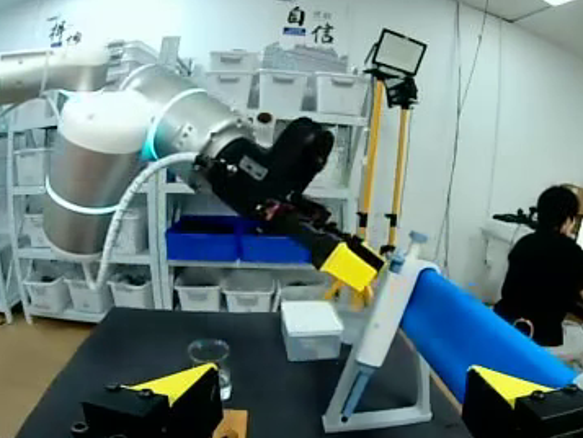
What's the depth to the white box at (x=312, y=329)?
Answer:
around 0.60 meters
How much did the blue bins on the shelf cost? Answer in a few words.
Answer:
Can't tell from the photo.
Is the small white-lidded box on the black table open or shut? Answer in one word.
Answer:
Shut
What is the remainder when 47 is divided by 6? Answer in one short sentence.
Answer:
The remainder is 5.
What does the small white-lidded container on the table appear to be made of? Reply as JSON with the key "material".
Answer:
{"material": "plastic"}
